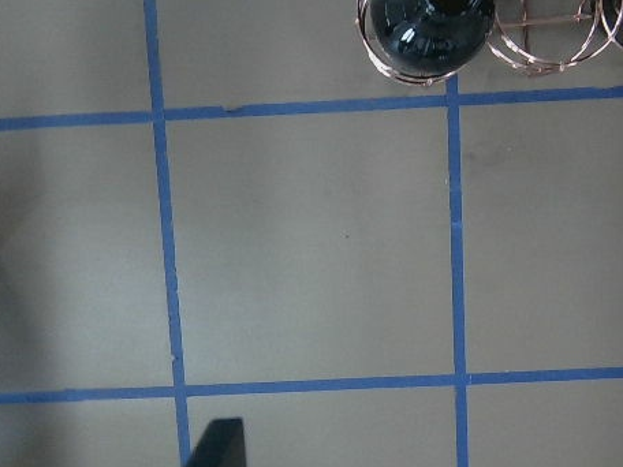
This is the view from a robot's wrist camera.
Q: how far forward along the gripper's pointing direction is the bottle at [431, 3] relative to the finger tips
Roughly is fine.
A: Approx. 5in.
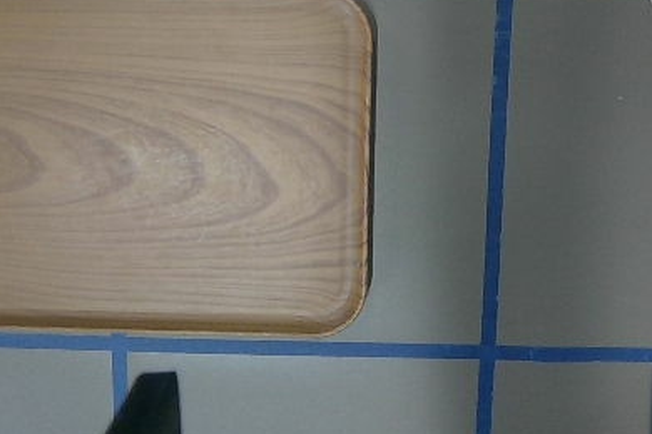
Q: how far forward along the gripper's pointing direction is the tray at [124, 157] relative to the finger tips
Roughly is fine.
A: Approx. 13in.
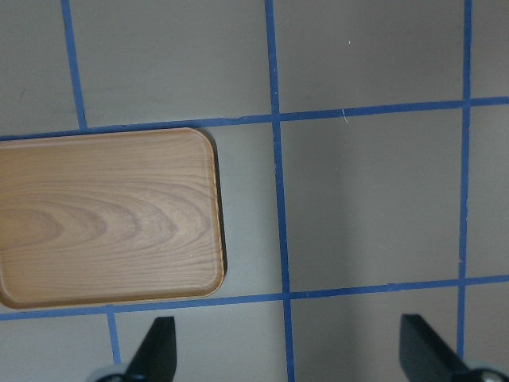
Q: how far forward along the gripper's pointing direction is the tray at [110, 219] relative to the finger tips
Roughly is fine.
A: Approx. 13in.
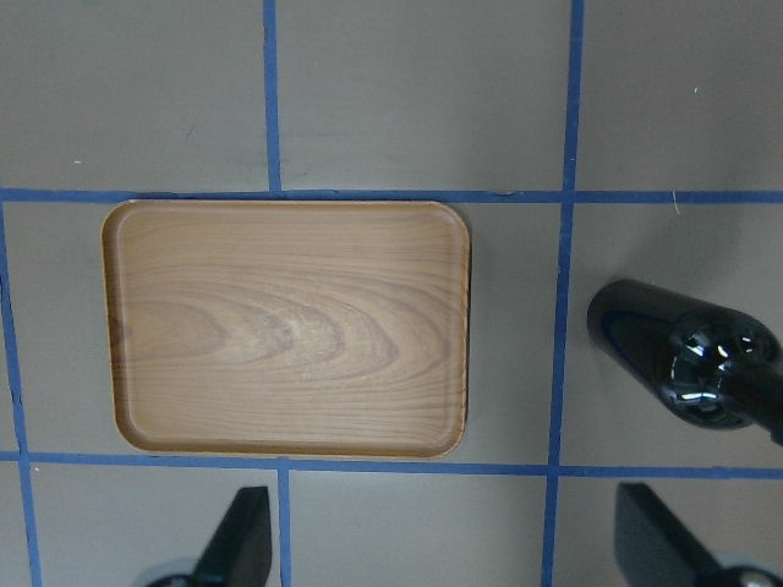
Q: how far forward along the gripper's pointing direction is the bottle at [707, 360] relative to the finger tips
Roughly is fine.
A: Approx. 6in.
